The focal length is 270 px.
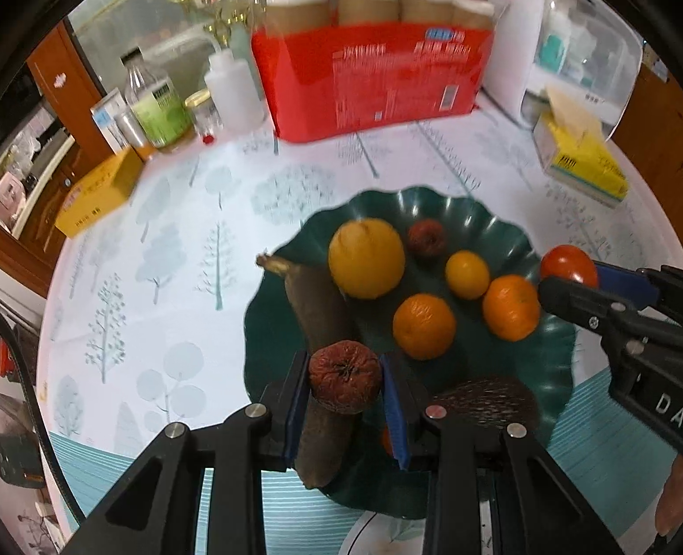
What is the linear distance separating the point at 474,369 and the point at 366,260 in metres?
0.107

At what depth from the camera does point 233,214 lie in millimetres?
259

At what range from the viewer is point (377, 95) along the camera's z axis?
0.831ft

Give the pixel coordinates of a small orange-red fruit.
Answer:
(387, 438)

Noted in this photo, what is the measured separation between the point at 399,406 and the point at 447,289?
0.132 m

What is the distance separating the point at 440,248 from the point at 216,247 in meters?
0.200

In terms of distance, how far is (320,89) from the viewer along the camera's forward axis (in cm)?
22.7

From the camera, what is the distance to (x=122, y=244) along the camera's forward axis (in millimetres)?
266

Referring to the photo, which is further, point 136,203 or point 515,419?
point 136,203

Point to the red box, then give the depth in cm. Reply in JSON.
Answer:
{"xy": [369, 75], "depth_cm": 22.3}

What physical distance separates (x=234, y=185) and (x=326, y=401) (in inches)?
10.35

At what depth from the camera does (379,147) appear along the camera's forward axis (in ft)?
0.937

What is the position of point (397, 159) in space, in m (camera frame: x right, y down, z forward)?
(0.061, -0.129, 0.273)

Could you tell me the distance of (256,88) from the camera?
303 millimetres

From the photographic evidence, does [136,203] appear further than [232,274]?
Yes

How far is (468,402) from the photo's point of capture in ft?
0.391

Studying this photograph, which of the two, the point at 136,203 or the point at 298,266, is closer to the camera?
the point at 298,266

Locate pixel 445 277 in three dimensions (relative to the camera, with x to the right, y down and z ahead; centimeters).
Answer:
(7.5, -0.1, 18.6)

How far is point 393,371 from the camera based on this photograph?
10.0 centimetres
